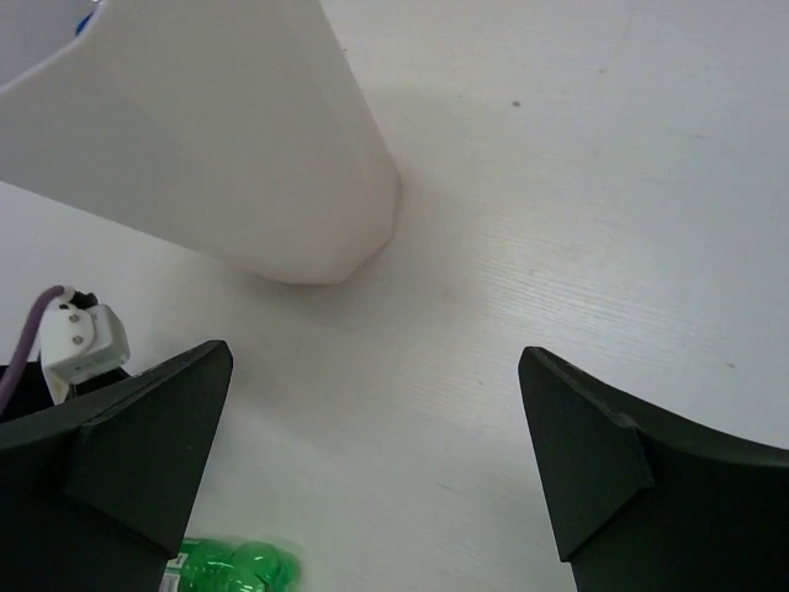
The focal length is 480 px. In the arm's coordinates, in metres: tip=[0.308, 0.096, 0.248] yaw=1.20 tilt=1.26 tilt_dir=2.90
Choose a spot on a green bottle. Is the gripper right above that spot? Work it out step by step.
Green bottle: at (206, 566)
Going straight down, the gripper lands at: (500, 426)
Error right in the picture ≈ -0.216 m
Error up in the picture ≈ -0.101 m
Picture right, in the arm's axes = (cos(yaw), sin(yaw)) = (cos(1.20), sin(1.20)) = (0.362, 0.932)
Picture up, in the arm's axes = (-sin(yaw), cos(yaw)) = (-0.932, 0.362)
Move = error right × picture right + error up × picture up = -0.216 × (0.362, 0.932) + (-0.101) × (-0.932, 0.362) = (0.016, -0.238) m
Goal = tip + move = (0.308, 0.096) + (0.016, -0.238) = (0.324, -0.142) m
Length of the move = √(0.016² + (-0.238)²) = 0.239 m
Lined up (within 0.02 m)? 0.239 ≥ 0.02, so no
